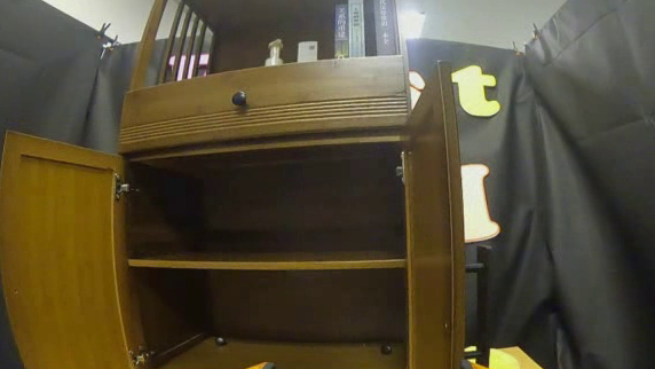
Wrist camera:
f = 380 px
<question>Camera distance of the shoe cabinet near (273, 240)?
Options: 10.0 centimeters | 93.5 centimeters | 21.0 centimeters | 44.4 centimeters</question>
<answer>93.5 centimeters</answer>
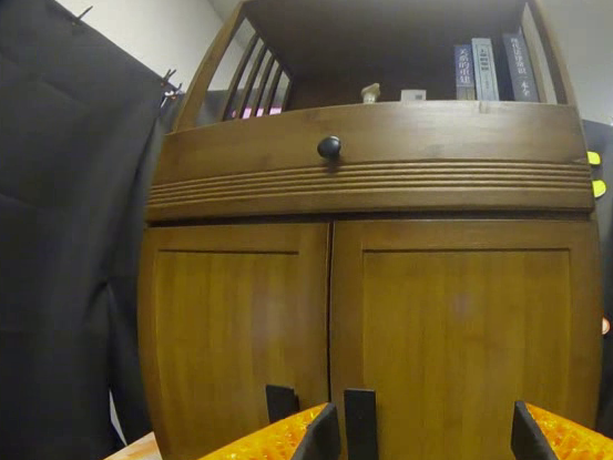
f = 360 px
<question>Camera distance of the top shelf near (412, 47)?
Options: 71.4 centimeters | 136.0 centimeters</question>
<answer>71.4 centimeters</answer>
